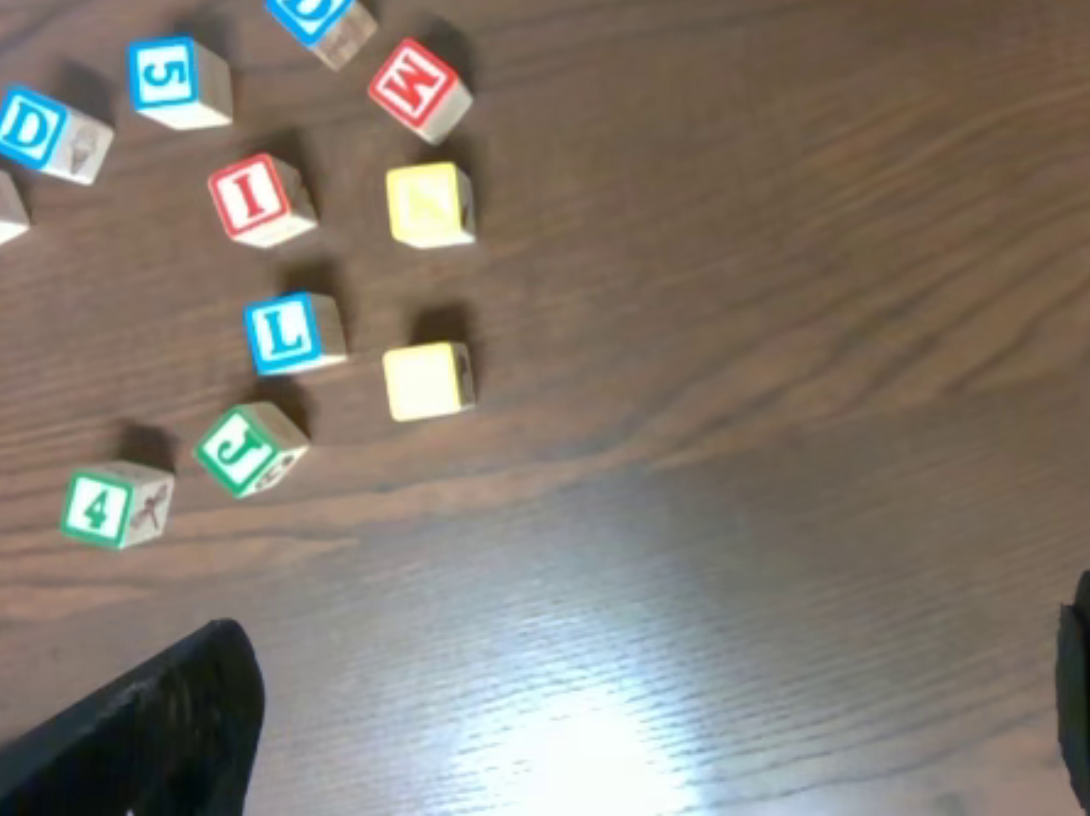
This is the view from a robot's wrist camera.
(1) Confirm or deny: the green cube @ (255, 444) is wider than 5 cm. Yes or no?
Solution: no
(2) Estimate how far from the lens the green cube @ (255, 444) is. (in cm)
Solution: 35.0 cm
